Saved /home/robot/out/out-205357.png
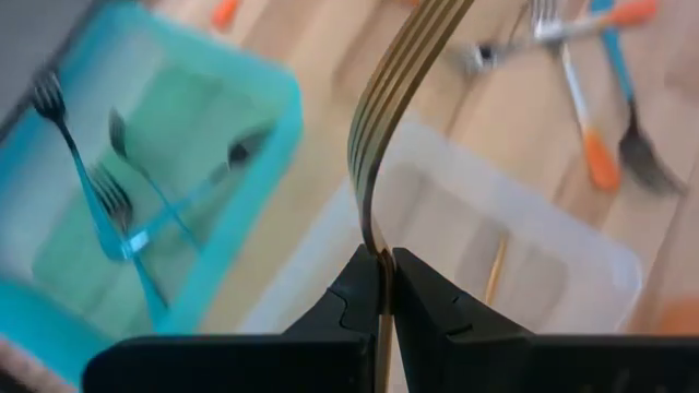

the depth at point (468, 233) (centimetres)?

28.9 cm.

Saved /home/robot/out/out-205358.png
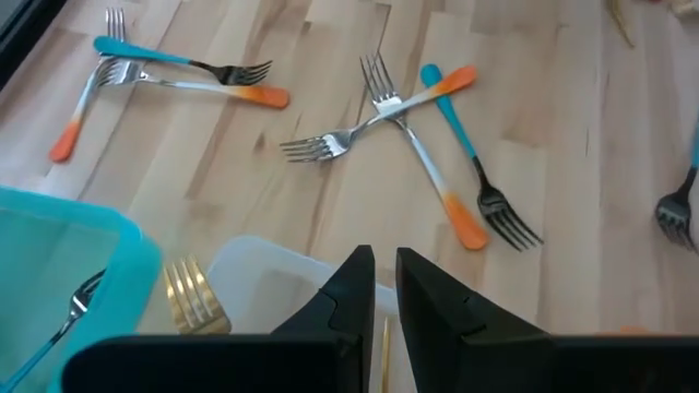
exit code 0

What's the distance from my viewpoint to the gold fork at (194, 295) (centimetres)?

21.1 cm.

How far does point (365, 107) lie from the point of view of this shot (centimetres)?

34.0 cm.

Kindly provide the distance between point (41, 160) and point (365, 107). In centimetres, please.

30.8 cm.

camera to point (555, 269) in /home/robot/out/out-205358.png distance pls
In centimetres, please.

28.3 cm.

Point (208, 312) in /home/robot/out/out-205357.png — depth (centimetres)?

29.4 cm.

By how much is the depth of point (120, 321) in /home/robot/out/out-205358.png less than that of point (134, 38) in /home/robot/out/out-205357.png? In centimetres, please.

5.5 cm.

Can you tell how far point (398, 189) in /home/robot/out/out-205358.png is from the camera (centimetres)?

31.0 cm.

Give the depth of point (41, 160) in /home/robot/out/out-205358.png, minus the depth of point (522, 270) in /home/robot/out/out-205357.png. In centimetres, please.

4.7 cm.

